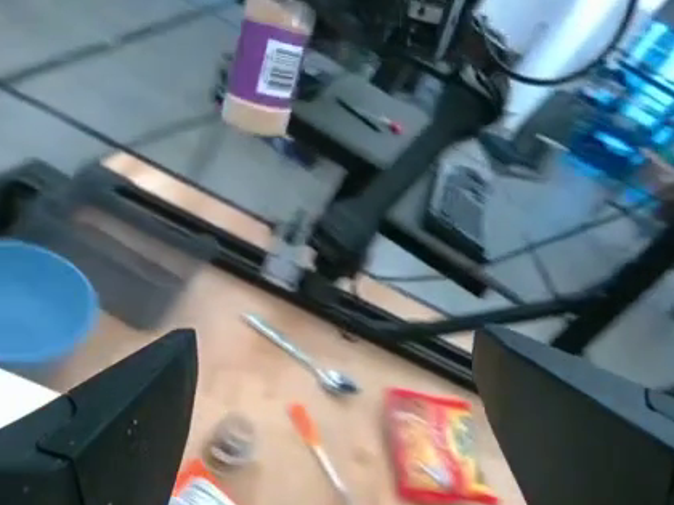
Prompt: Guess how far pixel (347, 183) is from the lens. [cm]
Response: Its depth is about 106.6 cm.

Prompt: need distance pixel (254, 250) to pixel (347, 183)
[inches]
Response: About 13.0 in.

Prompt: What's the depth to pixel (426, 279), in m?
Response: The depth is 1.032 m.

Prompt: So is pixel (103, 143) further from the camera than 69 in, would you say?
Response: yes

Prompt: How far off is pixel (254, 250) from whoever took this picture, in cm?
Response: Its depth is about 80.6 cm.

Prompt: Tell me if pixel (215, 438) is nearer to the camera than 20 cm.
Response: no

